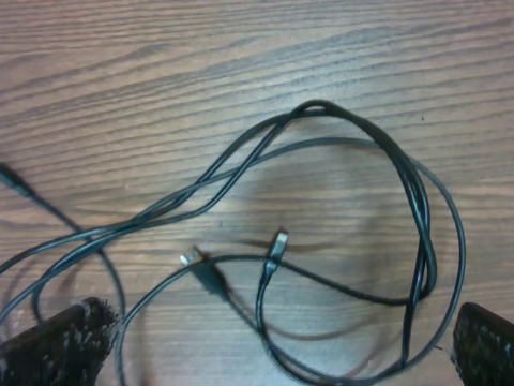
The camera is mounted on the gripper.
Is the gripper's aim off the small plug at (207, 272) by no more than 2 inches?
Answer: No.
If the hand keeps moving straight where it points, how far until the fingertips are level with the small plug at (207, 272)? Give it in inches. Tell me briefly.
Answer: 5.8 inches along the approach axis.
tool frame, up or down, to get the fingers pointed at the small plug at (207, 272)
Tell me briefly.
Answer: The gripper should go down.
